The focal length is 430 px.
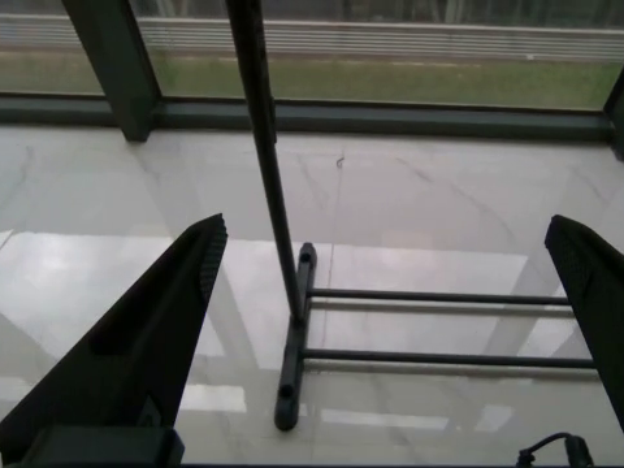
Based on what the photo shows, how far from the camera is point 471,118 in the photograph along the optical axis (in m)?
1.28

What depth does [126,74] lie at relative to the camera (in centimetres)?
126.1

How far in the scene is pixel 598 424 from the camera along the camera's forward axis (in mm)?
717

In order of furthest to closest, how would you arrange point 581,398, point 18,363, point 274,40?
point 274,40 → point 18,363 → point 581,398

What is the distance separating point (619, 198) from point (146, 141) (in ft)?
4.63

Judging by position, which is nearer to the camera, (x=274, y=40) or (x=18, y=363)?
(x=18, y=363)

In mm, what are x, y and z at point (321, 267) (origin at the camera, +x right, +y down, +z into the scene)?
(25, 79, 1001)

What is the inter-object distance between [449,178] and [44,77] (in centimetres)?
132.2

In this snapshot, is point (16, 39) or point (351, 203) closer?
point (351, 203)

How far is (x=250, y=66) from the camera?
0.42m

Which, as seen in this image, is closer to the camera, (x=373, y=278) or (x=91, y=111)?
(x=373, y=278)

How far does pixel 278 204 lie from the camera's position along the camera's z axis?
1.887ft

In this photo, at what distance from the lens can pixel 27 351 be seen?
90.0 centimetres

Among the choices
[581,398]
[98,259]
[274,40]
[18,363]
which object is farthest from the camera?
[274,40]

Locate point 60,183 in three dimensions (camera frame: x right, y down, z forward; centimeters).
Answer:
(-70.7, -14.1, 125.1)

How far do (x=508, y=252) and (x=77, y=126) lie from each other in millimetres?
1382

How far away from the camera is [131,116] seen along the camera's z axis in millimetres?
1305

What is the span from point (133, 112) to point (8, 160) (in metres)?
0.40

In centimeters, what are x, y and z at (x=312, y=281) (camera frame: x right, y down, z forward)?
(0.3, 10.7, 95.6)

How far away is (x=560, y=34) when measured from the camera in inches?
44.74

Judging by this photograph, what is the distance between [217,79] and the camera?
136.9 cm

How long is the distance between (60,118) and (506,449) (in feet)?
5.12

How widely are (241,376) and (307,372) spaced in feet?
0.42
